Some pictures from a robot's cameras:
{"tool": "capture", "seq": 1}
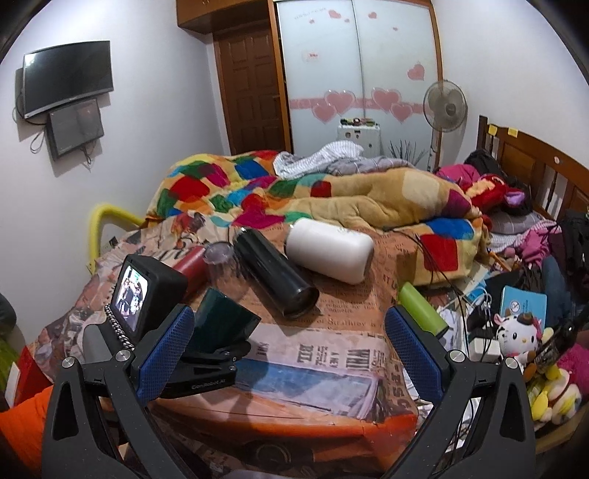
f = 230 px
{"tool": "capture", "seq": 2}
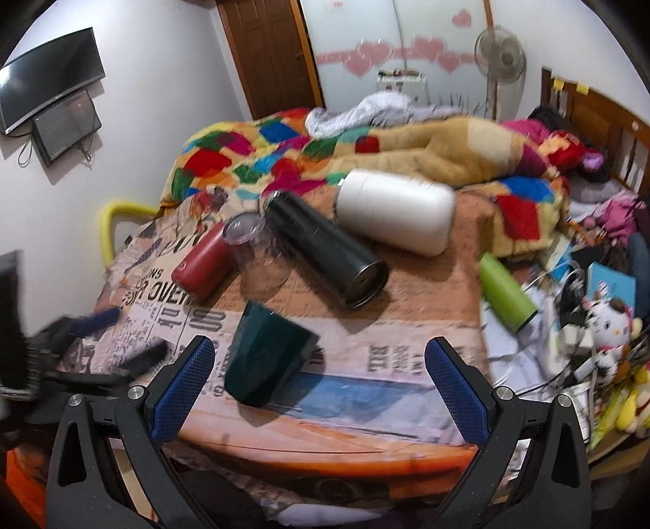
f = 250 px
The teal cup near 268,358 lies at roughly 19.3cm from the camera.
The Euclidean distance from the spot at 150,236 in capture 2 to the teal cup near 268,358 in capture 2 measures 75.7cm.
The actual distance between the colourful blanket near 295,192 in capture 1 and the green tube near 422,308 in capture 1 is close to 60.2cm.
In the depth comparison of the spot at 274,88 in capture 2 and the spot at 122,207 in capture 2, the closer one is the spot at 122,207 in capture 2.
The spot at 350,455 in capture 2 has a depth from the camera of 17.3cm.
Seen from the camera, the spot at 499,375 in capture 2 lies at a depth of 30.4cm.
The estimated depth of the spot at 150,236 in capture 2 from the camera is 71.1cm.
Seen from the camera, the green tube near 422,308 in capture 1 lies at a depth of 42.4cm.
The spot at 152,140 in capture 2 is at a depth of 129.3cm.
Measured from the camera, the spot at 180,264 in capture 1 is 37.6cm away.
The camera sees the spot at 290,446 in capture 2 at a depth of 18.8cm.
